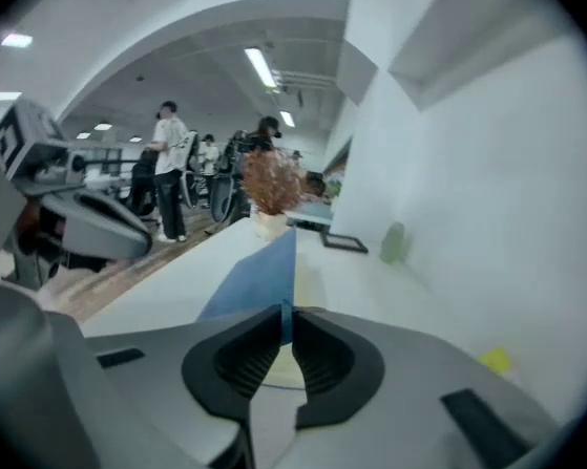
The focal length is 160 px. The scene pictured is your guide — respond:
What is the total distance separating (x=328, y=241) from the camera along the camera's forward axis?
20.04 inches

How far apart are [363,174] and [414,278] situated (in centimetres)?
38.4

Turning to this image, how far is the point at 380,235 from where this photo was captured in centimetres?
58.1

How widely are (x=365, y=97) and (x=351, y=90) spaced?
0.16 meters

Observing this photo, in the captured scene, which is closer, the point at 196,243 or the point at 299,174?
the point at 299,174

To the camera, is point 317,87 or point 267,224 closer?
point 267,224

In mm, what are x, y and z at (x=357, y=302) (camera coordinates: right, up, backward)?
(122, -130, -279)

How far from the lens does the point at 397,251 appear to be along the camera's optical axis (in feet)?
1.46

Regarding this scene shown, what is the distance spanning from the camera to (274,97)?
9.528ft

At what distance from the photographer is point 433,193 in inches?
14.47

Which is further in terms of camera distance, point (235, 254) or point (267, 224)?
point (267, 224)

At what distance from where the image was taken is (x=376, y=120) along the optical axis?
46.7 cm

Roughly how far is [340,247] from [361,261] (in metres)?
0.08

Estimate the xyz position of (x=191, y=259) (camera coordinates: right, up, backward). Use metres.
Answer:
(-0.215, -0.055, -0.299)

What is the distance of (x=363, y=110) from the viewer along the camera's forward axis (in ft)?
2.02

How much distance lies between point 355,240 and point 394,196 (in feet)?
0.74

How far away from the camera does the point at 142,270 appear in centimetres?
112.8
